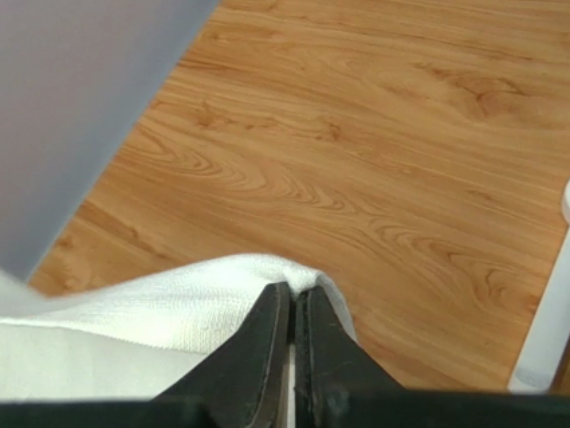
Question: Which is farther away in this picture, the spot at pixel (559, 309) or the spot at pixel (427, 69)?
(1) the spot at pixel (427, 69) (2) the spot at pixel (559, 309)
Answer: (1) the spot at pixel (427, 69)

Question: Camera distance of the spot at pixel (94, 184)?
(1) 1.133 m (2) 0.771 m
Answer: (2) 0.771 m

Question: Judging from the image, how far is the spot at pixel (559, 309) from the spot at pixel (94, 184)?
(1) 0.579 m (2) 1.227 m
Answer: (1) 0.579 m

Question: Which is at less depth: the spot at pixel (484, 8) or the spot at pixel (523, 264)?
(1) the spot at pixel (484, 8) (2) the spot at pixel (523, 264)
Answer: (2) the spot at pixel (523, 264)

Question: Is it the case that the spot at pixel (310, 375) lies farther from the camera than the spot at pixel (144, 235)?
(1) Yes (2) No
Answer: (2) No

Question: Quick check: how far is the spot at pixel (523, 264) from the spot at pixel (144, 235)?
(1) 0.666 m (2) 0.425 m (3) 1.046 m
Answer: (2) 0.425 m

